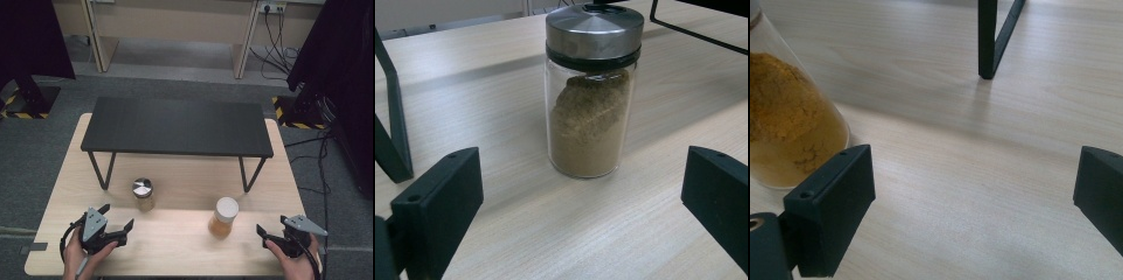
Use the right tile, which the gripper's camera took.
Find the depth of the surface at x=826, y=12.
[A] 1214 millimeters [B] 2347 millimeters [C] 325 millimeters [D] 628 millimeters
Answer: [C]
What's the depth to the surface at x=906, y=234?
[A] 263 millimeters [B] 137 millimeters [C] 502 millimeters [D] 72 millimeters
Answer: [B]
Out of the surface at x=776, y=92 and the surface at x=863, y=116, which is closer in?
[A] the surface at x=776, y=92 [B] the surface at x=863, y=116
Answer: [A]
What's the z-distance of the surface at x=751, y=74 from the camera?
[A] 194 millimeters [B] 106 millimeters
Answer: [B]
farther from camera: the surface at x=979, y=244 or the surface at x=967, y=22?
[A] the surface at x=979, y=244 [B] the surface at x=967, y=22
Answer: [B]
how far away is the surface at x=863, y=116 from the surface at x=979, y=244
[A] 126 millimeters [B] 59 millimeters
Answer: [A]
